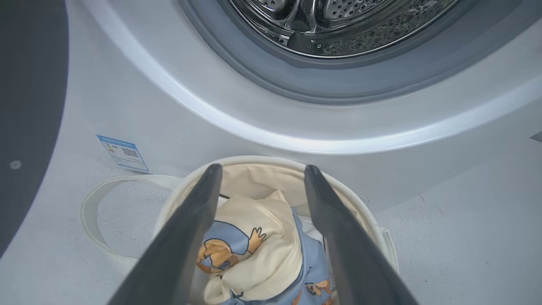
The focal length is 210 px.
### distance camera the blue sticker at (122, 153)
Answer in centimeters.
41.8 centimeters

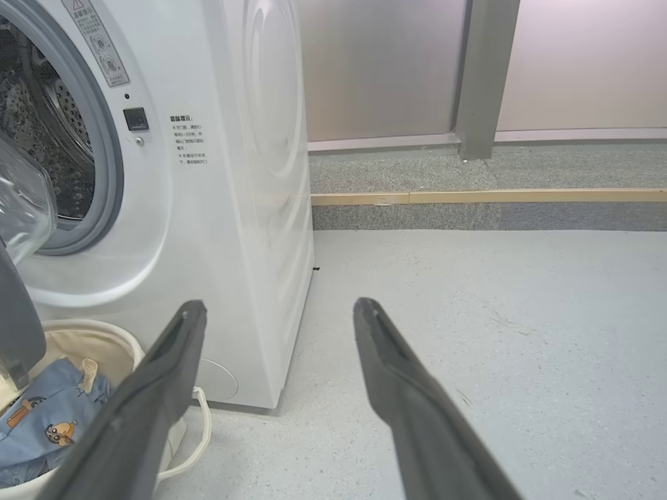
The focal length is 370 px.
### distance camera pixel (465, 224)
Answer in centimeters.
110.8 centimeters

